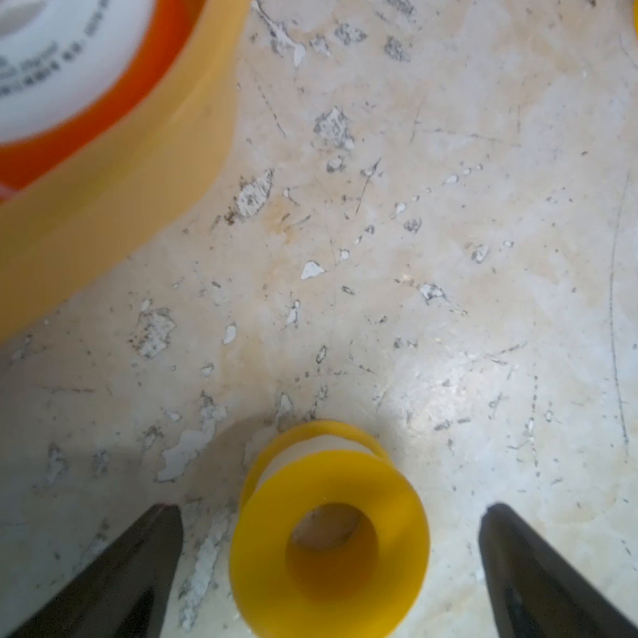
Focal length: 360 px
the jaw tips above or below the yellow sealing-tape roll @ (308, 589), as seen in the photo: Above.
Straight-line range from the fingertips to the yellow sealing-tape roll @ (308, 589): 1 inch.
